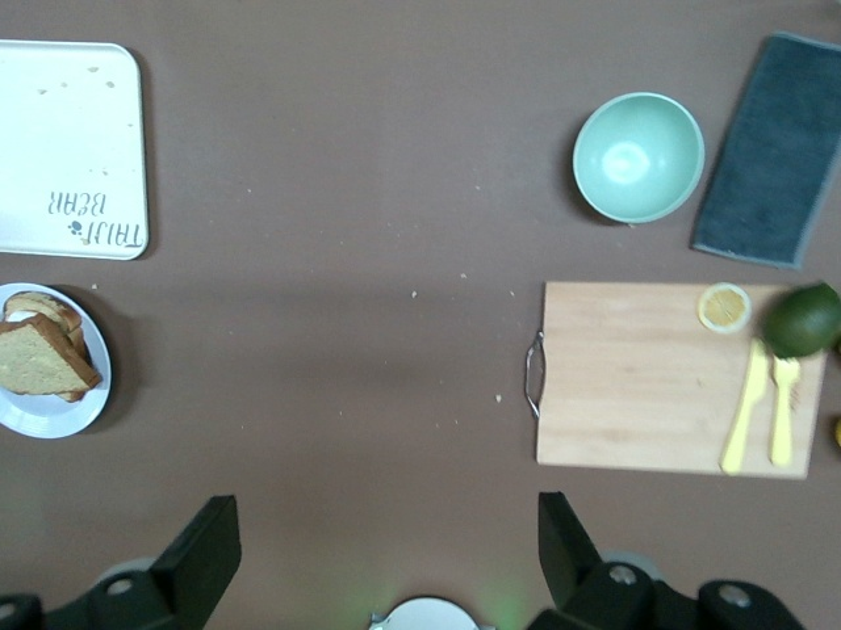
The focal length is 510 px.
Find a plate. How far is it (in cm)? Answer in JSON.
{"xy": [71, 121], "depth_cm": 65.3}
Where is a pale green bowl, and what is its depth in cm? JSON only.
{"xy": [637, 156], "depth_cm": 57.9}
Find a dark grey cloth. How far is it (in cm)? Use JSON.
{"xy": [772, 176], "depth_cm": 57.3}
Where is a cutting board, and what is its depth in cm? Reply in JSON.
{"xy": [640, 383], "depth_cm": 62.5}
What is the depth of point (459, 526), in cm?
70.1
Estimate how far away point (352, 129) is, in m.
0.618
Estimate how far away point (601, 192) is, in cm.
58.4
